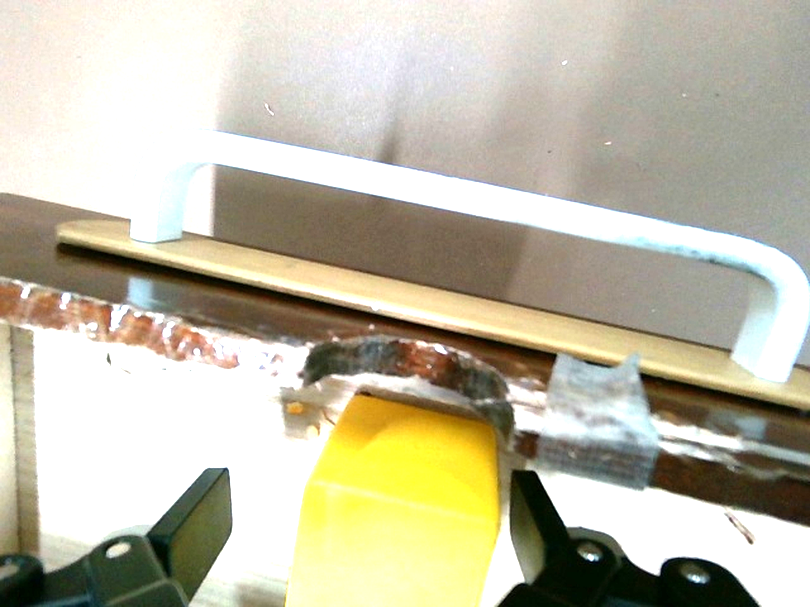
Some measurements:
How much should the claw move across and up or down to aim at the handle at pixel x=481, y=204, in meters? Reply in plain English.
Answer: Relative to where the gripper currently aims, the handle at pixel x=481, y=204 lies 0.028 m to the right and 0.089 m up.
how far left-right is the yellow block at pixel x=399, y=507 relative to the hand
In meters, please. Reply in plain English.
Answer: Lining my fingers up with the yellow block at pixel x=399, y=507 takes a sideways move of 0.008 m to the right.
